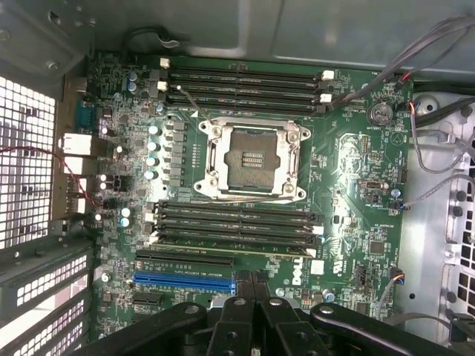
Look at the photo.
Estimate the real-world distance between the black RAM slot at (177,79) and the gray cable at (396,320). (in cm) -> About 30.1 cm.
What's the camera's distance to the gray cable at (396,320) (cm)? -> Roughly 26.9 cm from the viewpoint.
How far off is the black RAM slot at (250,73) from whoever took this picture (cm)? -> 26.6 cm or so.
